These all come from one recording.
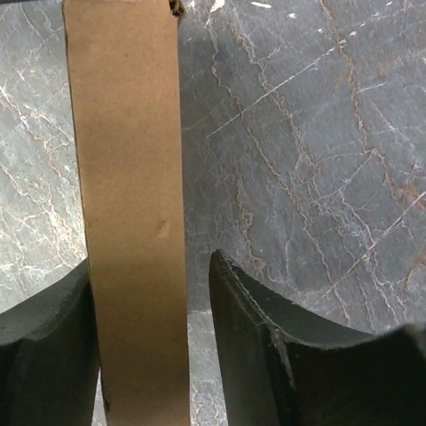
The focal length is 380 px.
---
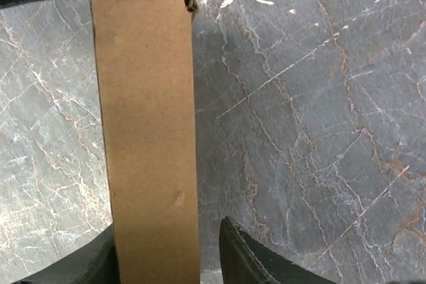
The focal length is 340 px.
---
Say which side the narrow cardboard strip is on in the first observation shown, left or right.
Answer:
left
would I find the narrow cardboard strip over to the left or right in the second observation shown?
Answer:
left
